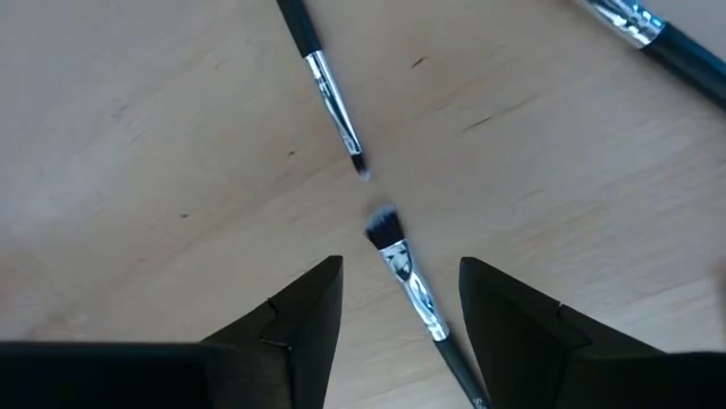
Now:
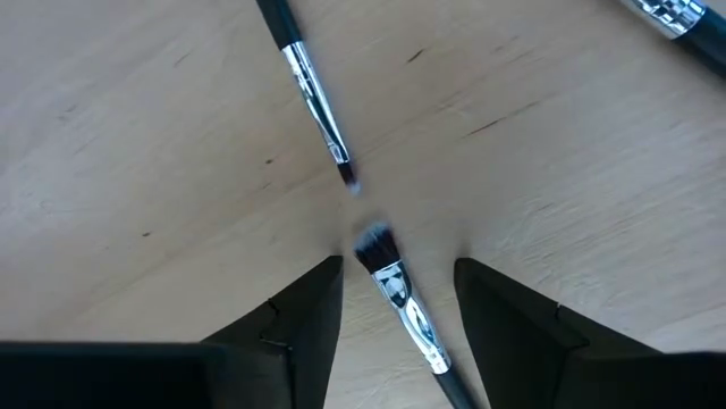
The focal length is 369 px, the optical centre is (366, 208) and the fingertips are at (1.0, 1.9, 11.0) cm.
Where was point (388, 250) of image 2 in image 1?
[394, 230]
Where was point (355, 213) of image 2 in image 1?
[366, 196]
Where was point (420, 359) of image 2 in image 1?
[423, 329]
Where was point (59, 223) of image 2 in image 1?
[111, 206]
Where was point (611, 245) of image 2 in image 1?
[590, 229]
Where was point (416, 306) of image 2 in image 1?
[418, 279]
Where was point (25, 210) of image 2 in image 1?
[83, 195]
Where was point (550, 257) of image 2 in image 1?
[537, 238]
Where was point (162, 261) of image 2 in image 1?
[198, 240]
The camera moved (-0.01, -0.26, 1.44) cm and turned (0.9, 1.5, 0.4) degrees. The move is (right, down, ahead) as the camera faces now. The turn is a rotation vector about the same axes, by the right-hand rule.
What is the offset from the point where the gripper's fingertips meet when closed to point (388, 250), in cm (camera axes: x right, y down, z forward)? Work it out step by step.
Same point in image 1: (394, 230)
Lens distortion: small
Corrected for the turn = (394, 230) rotated by (-0.9, -1.5, -0.4) degrees = (384, 236)
Parallax in y = 236 − 250 = -14 px
Pixels from centre = 236 − 208 = 28 px
Depth = (focal length × move down − pixels from centre × move ahead) ÷ parallax = (369 × (-0.26) − 28 × 1.44) ÷ (-14) = (-95.94 − 40.32) ÷ (-14) = -136.26 ÷ (-14) = 9.7 cm
Right of the camera = (x − centre x) × depth ÷ focal length = (388 − 366) × 9.7 ÷ 369 = 0.6 cm
Down from the camera = (y − centre y) × depth ÷ focal length = (250 − 208) × 9.7 ÷ 369 = 1.1 cm
Offset = (right, down, depth) − fingertips = (0.6, 1.1, 9.7) − (1.0, 1.9, 11.0) = (-0.4, -0.8, -1.3) cm
If I closed now, would that point be between the fingertips? maybe
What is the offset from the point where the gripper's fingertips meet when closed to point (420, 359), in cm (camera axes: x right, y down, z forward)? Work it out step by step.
Same point in image 1: (423, 329)
Lens distortion: small
Corrected for the turn = (423, 329) rotated by (-0.9, -1.5, -0.4) degrees = (414, 335)
Parallax in y = 335 − 359 = -24 px
Pixels from centre = 335 − 208 = 127 px
Depth = (focal length × move down − pixels from centre × move ahead) ÷ parallax = (369 × (-0.26) − 127 × 1.44) ÷ (-24) = (-95.94 − 182.88) ÷ (-24) = -278.82 ÷ (-24) = 11.6 cm
Right of the camera = (x − centre x) × depth ÷ focal length = (420 − 366) × 11.6 ÷ 369 = 1.7 cm
Down from the camera = (y − centre y) × depth ÷ focal length = (359 − 208) × 11.6 ÷ 369 = 4.7 cm
Offset = (right, down, depth) − fingertips = (1.7, 4.7, 11.6) − (1.0, 1.9, 11.0) = (0.7, 2.8, 0.6) cm
If I closed now, would that point be between the fingertips? no
